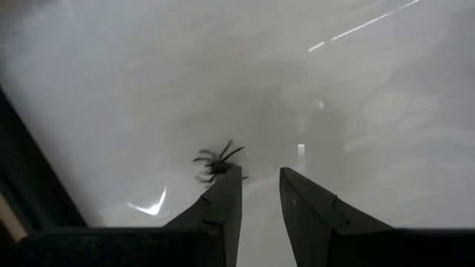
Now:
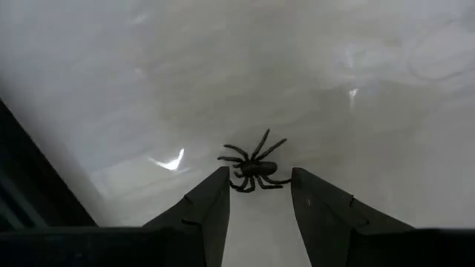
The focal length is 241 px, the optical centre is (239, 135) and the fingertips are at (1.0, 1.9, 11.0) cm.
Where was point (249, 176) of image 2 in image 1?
[217, 173]
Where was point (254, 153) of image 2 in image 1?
[221, 154]
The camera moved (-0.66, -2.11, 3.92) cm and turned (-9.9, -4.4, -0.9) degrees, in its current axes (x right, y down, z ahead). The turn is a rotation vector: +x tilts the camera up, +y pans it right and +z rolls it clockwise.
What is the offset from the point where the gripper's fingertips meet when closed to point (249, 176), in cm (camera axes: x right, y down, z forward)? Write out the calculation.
Same point in image 1: (217, 173)
Lens distortion: small
Corrected for the turn = (217, 173) rotated by (9.9, 4.4, 0.9) degrees = (236, 131)
Shift in y = 131 - 176 = -45 px
Pixels from centre = 131 - 135 = -4 px
Depth = (focal length * move down - pixels from centre * move ahead) / shift = (241 * (-2.11) - (-4) * 3.92) / (-45) = (-508.51 - (-15.68)) / (-45) = -492.83 / (-45) = 11.0 cm
Right of the camera = (x - centre x) * depth / focal length = (249 - 239) * 11.0 / 241 = 0.5 cm
Down from the camera = (y - centre y) * depth / focal length = (176 - 135) * 11.0 / 241 = 1.9 cm
From the fingertips = (right, down, depth) - fingertips = (0.5, 1.9, 11.0) - (1.0, 1.9, 11.0) = (-0.5, 0.0, 0.0) cm
Between the fingers? yes
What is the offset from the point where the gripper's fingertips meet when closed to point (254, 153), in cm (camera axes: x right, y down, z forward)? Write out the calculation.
Same point in image 1: (221, 154)
Lens distortion: small
Corrected for the turn = (221, 154) rotated by (9.9, 4.4, 0.9) degrees = (240, 112)
Shift in y = 112 - 153 = -41 px
Pixels from centre = 112 - 135 = -23 px
Depth = (focal length * move down - pixels from centre * move ahead) / shift = (241 * (-2.11) - (-23) * 3.92) / (-41) = (-508.51 - (-90.16)) / (-41) = -418.35 / (-41) = 10.2 cm
Right of the camera = (x - centre x) * depth / focal length = (254 - 239) * 10.2 / 241 = 0.6 cm
Down from the camera = (y - centre y) * depth / focal length = (153 - 135) * 10.2 / 241 = 0.8 cm
From the fingertips = (right, down, depth) - fingertips = (0.6, 0.8, 10.2) - (1.0, 1.9, 11.0) = (-0.4, -1.1, -0.8) cm
Between the fingers? maybe
